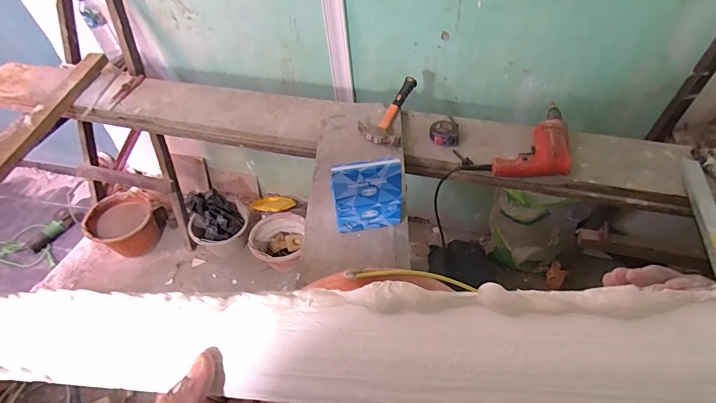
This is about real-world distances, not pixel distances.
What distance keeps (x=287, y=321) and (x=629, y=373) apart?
196 mm

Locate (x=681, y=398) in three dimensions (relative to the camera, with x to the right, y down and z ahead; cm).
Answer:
(16.1, 9.8, 19.2)

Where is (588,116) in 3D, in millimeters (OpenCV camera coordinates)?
(718, -264, 1199)

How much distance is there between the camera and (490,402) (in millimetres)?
220

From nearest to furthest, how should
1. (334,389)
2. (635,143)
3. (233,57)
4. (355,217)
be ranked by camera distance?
1. (334,389)
2. (355,217)
3. (635,143)
4. (233,57)

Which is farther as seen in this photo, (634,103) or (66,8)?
(66,8)

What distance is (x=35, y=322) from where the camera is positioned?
33.1 cm

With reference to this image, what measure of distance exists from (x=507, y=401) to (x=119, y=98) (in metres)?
1.380

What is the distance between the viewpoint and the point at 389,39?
1.224m

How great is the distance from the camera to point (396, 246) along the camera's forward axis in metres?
0.765

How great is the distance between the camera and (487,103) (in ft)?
4.250

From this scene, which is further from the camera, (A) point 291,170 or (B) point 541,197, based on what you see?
(A) point 291,170

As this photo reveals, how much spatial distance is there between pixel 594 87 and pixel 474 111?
35.7cm

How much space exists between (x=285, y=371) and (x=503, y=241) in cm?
144.7

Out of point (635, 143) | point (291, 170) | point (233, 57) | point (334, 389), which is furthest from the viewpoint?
point (291, 170)

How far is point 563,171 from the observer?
2.831ft

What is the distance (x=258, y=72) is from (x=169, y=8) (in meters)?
0.356

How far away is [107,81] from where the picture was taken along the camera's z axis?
1.326 metres

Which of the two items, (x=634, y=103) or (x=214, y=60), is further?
(x=214, y=60)

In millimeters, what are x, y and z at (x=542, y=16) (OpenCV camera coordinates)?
(521, -519, 1085)

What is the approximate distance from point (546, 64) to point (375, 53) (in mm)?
528

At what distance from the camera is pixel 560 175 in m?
0.900

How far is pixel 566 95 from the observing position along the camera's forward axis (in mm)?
1196
